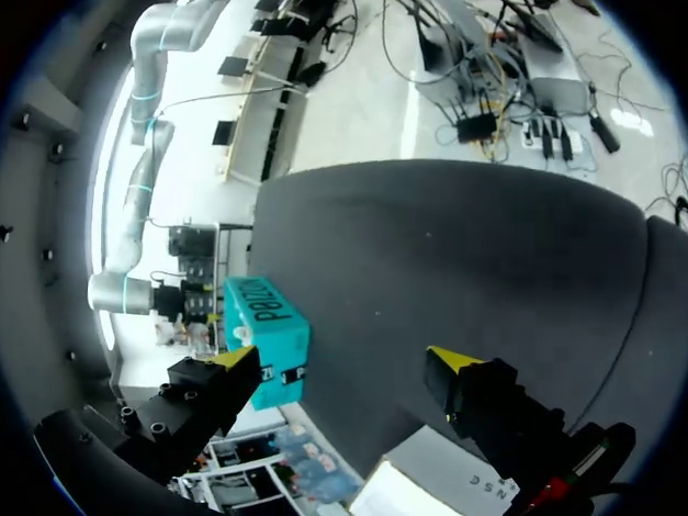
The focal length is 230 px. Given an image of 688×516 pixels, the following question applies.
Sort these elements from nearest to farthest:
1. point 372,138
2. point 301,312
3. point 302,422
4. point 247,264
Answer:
point 301,312 → point 372,138 → point 302,422 → point 247,264

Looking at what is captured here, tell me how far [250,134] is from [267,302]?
10.155 feet

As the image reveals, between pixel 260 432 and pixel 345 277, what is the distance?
119.97 inches

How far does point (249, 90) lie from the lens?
2.07 meters

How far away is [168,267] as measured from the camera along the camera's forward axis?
2.53 metres

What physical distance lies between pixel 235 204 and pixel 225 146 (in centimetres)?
84.7

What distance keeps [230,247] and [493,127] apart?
3233mm

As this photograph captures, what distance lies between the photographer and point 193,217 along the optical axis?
260.5 cm

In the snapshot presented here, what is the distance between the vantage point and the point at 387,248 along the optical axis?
382 mm

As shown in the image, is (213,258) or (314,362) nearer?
(314,362)

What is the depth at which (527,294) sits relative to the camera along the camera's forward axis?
0.668 feet

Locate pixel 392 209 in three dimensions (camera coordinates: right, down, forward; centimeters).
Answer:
(8.1, -8.2, 37.7)

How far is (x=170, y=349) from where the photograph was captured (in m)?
2.75

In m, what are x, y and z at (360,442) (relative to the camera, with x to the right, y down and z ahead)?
(0.038, 0.418, 0.401)

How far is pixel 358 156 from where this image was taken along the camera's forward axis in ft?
5.28

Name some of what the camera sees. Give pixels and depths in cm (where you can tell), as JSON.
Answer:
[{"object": "shoebox", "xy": [267, 339], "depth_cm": 50.1}, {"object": "table", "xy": [452, 246], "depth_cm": 28.9}, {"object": "white box", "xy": [430, 489]}]

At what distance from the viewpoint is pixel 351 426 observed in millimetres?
429

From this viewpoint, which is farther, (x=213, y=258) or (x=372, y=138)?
(x=213, y=258)
